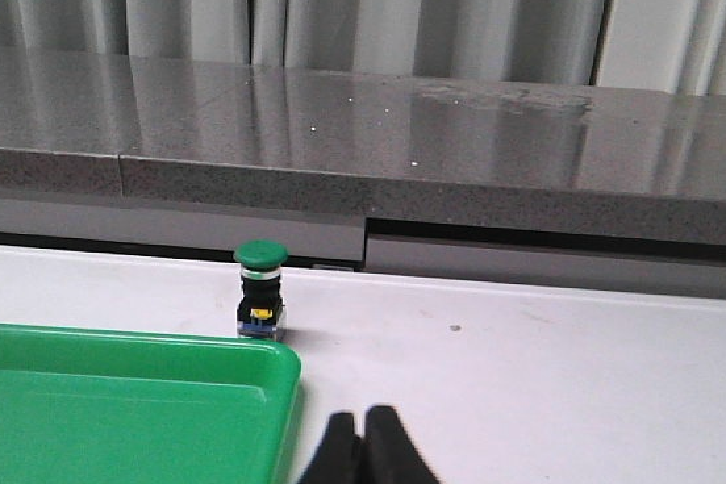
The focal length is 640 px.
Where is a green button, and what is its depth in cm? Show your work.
Position in the image: (258, 254)
Edge pixels: (234, 255), (287, 255)
Apparent size = 287 - 234 = 53 px
Physical size ~ 3.7 cm
Distance = focal length * physical size / apparent size = 640 * 3.7 / 53 = 44.7 cm
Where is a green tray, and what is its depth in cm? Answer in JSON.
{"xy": [115, 462], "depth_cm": 37.5}
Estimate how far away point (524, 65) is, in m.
1.134
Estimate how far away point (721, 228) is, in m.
0.556
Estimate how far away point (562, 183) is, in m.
0.575
